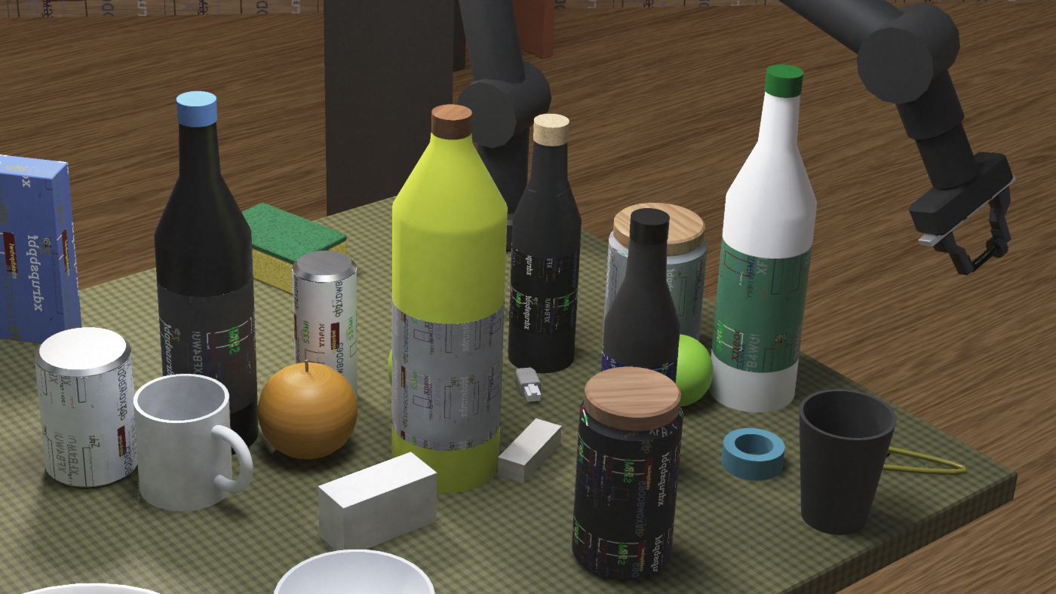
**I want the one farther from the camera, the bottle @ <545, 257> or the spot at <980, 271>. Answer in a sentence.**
Of the bottle @ <545, 257> and the spot at <980, 271>, the more distant from the viewpoint is the spot at <980, 271>.

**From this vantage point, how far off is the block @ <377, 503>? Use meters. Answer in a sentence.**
The distance between the camera and the block @ <377, 503> comes out to 1.46 m.

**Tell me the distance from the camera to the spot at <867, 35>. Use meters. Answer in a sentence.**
From the viewpoint of this photo, the spot at <867, 35> is 1.62 m away.

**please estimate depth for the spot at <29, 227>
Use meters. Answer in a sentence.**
From the viewpoint of this photo, the spot at <29, 227> is 1.67 m away.

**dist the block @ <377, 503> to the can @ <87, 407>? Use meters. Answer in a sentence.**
The vector from the block @ <377, 503> to the can @ <87, 407> has a length of 0.24 m.

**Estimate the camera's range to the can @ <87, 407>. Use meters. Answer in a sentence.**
The camera is separated from the can @ <87, 407> by 1.49 m.

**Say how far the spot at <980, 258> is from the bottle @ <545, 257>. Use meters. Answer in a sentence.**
A string stretched from the spot at <980, 258> to the bottle @ <545, 257> would measure 0.39 m.

